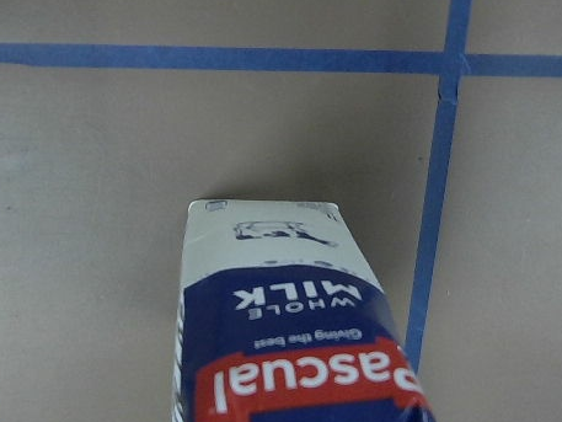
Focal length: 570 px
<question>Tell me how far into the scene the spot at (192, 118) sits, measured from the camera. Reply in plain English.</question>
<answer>Around 27 centimetres.</answer>
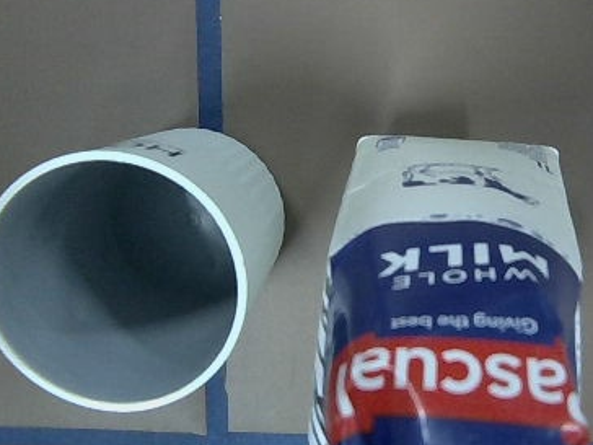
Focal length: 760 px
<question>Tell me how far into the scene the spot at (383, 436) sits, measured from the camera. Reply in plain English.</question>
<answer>Around 13 centimetres.</answer>
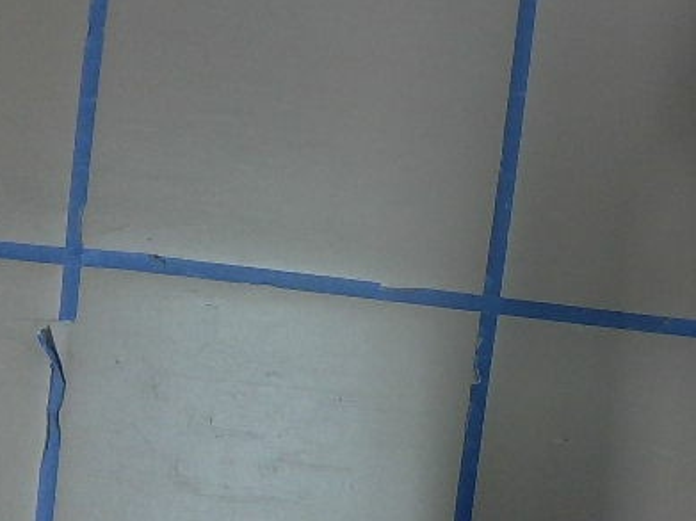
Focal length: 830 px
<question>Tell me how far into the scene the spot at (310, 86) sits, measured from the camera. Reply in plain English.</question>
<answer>Around 47 centimetres.</answer>
